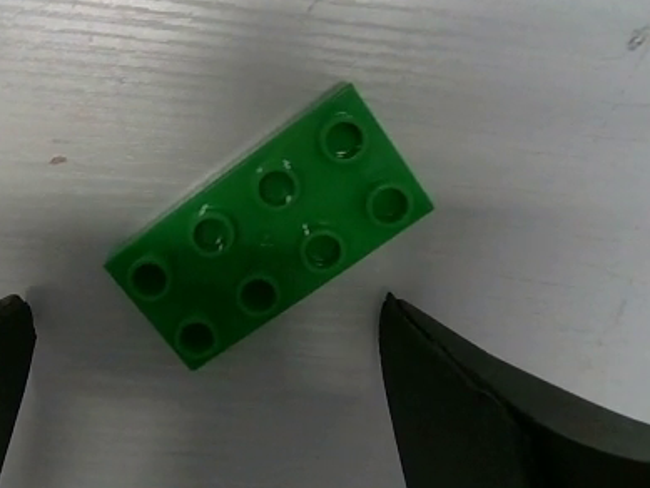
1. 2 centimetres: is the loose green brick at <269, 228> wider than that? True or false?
true
